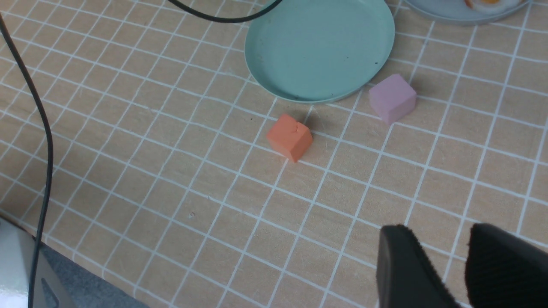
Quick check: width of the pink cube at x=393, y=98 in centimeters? 4.5 centimetres
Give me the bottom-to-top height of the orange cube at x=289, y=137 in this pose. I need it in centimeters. 3.5 centimetres
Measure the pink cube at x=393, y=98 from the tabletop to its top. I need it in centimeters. 3.6 centimetres
